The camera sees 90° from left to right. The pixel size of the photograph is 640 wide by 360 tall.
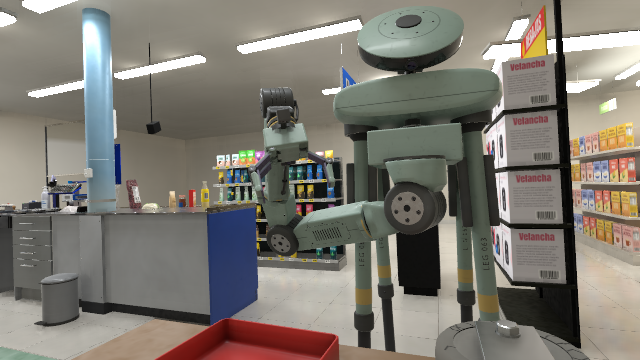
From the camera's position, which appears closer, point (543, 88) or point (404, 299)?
point (543, 88)

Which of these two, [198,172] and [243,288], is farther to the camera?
[198,172]

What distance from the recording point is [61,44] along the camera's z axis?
3.604 meters

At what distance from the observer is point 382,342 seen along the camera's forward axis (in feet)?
6.993

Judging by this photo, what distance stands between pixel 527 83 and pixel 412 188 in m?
1.934

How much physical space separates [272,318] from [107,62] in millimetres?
2750

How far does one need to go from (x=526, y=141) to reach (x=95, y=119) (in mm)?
3468

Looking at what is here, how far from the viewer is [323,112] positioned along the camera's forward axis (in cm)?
747.4

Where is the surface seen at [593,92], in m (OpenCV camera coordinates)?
(5.655, -1.809, 6.662)

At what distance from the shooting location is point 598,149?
434.1 centimetres

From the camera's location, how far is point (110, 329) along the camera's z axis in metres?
2.513

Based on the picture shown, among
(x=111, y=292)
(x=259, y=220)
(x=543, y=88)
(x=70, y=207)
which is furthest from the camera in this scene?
(x=259, y=220)

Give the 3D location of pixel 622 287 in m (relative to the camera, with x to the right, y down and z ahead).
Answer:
(2.796, 0.994, 2.978)

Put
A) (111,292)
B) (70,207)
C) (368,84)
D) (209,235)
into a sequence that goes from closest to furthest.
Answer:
(368,84) → (209,235) → (111,292) → (70,207)

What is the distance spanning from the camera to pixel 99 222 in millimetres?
2844

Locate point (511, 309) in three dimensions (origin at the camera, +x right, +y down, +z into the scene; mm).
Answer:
(1446, 978, 2433)

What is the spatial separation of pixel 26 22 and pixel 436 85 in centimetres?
414.6

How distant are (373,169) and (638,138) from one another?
497.0 centimetres

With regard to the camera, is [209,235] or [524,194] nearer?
[524,194]

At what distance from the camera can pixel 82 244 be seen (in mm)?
2919

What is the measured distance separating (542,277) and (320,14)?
9.516ft

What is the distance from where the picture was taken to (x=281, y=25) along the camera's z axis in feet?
11.095

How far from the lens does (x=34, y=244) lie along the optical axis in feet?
10.434
